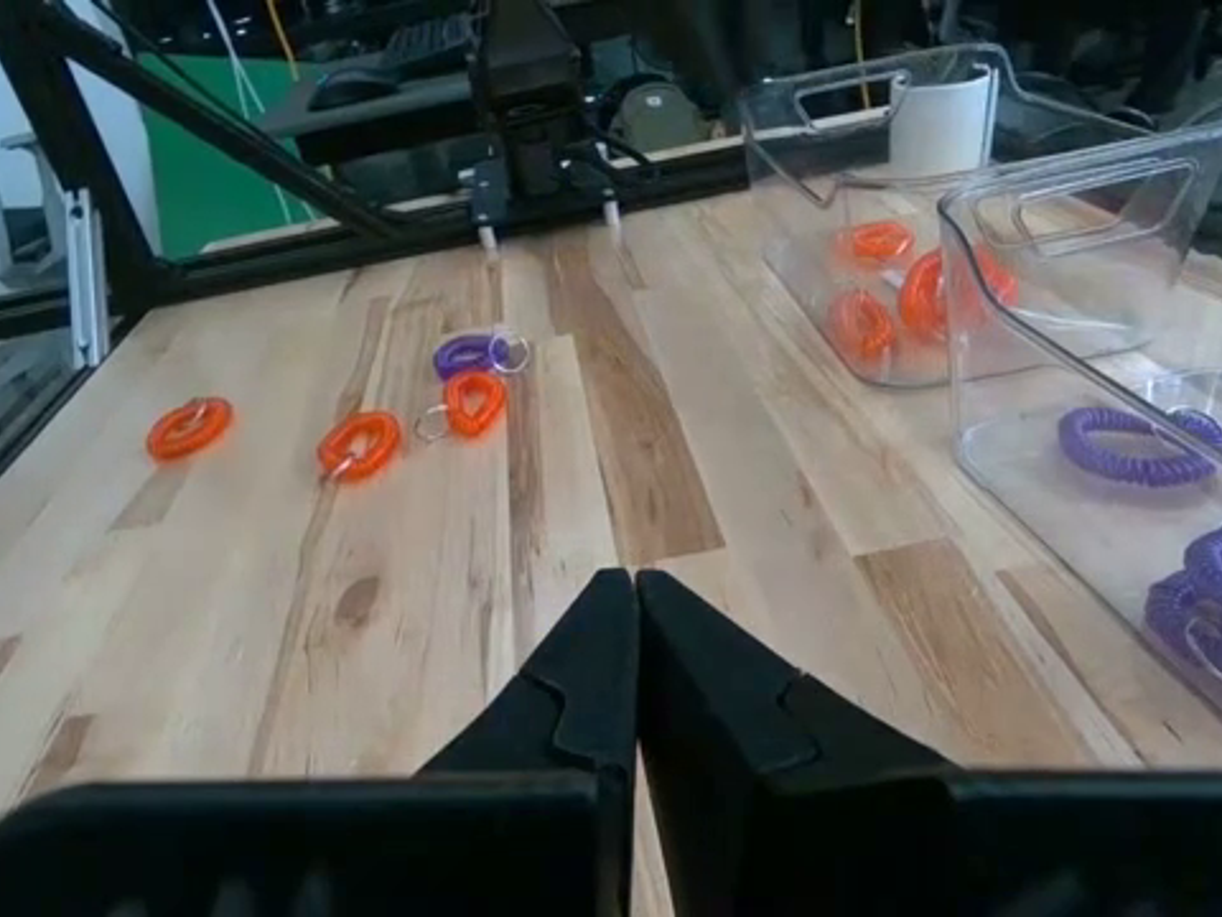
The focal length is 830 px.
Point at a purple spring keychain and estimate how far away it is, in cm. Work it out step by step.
Pixel: (1136, 469)
Endpoints: (1060, 429), (1212, 472)
Span in pixels = sqrt((1212 - 1060)^2 + (472 - 429)^2) = 158 px
Physical span: about 6.1 cm
Depth = focal length * physical span / span in pixels = 830 * 6.1 / 158 = 32.0 cm
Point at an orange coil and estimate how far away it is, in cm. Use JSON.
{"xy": [859, 317], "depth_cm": 44.6}
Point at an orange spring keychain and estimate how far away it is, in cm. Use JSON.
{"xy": [467, 385], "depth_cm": 49.1}
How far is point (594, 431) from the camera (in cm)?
43.3
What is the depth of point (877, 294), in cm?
45.5
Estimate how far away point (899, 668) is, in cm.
27.2
